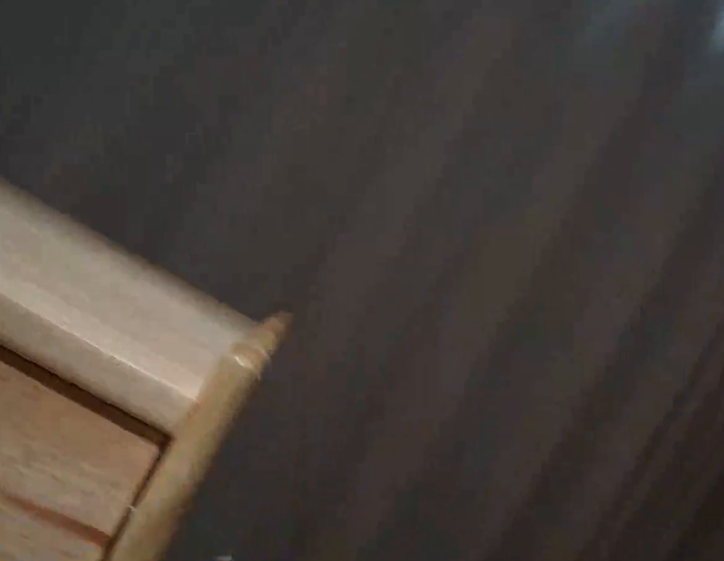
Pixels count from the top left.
The distance between the lens and pixel 709,345 is 113.4 cm.
The range from the camera to pixel 349,468 is 102.6 cm.
Pixel 35,19 sits 97.3 cm from the camera.
Relative to the camera, pixel 652,515 sits at a depth of 111.1 cm.
A straight line from pixel 106,460 to pixel 709,345 would be 122.9 cm long.
